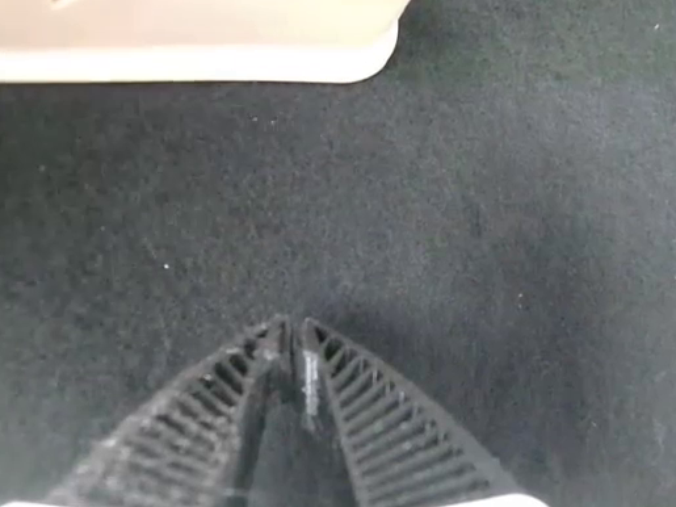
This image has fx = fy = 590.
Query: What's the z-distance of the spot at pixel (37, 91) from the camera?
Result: 14.0 centimeters
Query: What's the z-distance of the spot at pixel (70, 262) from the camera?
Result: 13.6 centimeters
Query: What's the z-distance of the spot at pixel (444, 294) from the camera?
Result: 15.7 centimeters
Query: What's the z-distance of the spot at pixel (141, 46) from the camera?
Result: 13.5 centimeters
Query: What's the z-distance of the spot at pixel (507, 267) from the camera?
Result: 16.2 centimeters
